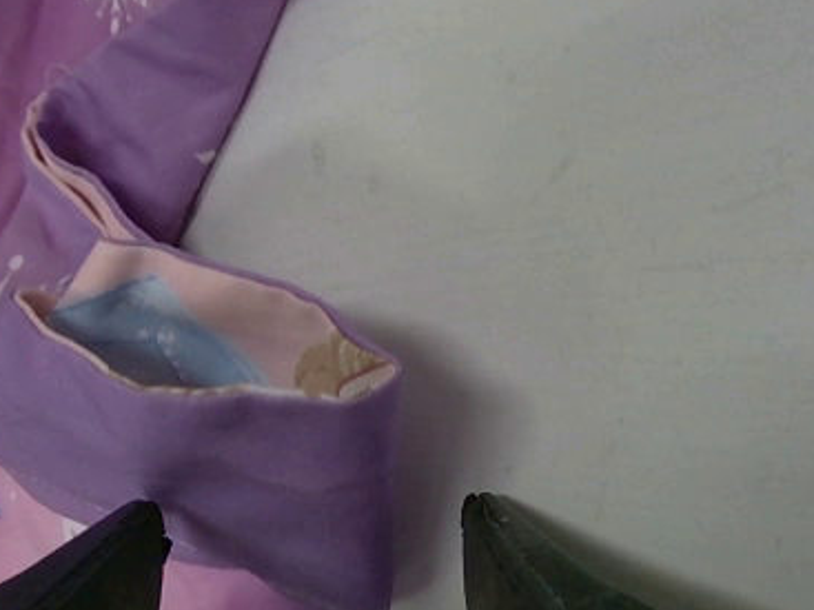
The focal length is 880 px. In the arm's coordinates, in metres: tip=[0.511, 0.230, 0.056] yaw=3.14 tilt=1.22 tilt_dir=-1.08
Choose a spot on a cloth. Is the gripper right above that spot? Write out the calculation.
Cloth: at (69, 18)
Where the gripper would land: (313, 516)
Gap right in the image ≈ -0.120 m
Gap up in the image ≈ 0.144 m
Image right, in the arm's axes = (cos(yaw), sin(yaw)) = (cos(3.14), sin(3.14)) = (-1.000, 0.002)
Image up, in the arm's axes = (-sin(yaw), cos(yaw)) = (-0.002, -1.000)
Move = gap right * image right + gap up * image up = -0.120 * (-1.000, 0.002) + 0.144 * (-0.002, -1.000) = (0.120, -0.144) m
New position = tip + move = (0.511, 0.230) + (0.120, -0.144) = (0.631, 0.086) m
Distance to move = sqrt(0.120^2 + (-0.144)^2) = 0.187 m
Lined up (within 0.02 m)? 0.187 >= 0.02, so no
